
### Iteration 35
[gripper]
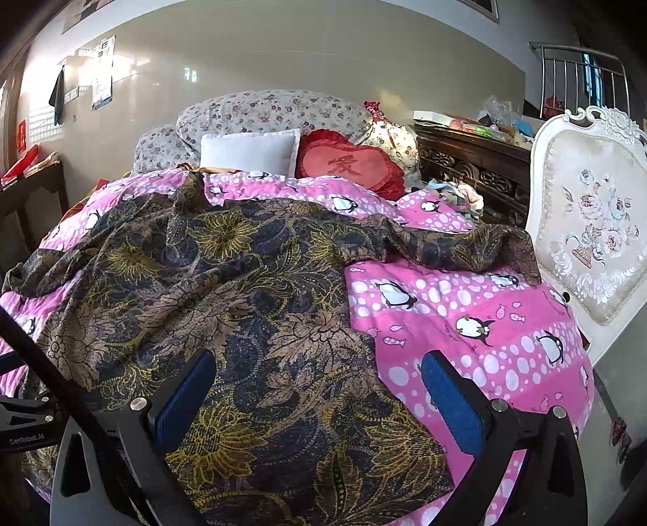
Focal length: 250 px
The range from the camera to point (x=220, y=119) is 82.7 centimetres.
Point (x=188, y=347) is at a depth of 21.6 centimetres.

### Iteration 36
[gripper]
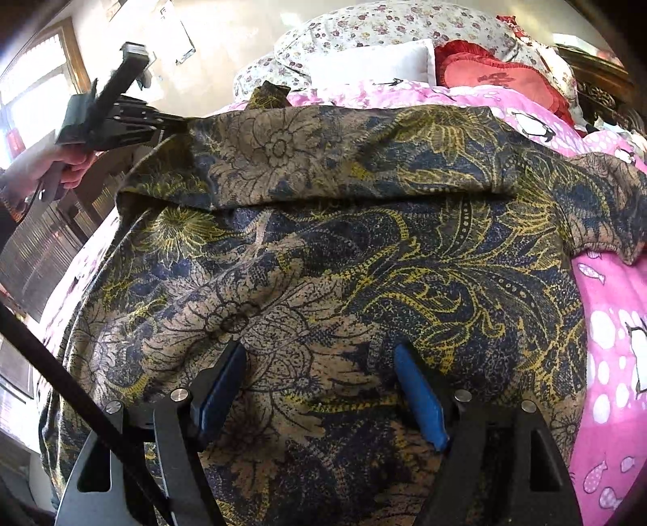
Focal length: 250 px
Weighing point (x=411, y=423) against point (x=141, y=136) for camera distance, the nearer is point (x=411, y=423).
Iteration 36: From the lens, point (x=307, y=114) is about 17.9 centimetres away.
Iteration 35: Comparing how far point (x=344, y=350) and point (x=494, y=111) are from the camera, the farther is point (x=494, y=111).
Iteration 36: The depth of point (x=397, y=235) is 14.3 centimetres.
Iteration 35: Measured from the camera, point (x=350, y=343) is 19.8 centimetres away.
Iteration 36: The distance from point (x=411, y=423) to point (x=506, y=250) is 10.4 centimetres.
